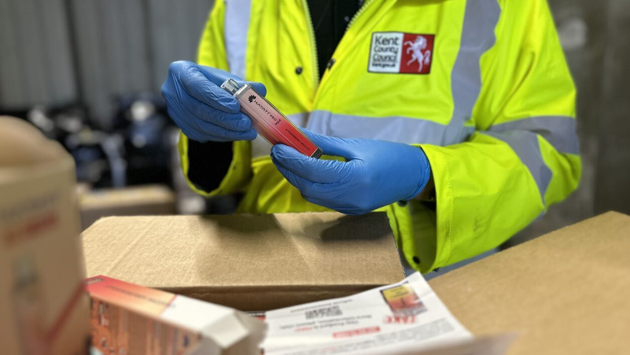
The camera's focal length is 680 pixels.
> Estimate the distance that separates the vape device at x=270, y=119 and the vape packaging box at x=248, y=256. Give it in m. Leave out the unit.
0.128
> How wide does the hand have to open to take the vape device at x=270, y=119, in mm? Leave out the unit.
25
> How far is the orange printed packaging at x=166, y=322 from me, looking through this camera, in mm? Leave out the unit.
417
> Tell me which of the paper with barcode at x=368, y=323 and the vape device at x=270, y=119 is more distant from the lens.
vape device
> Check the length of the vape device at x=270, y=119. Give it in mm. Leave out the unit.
106
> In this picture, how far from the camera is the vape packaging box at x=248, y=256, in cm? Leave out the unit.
54.0
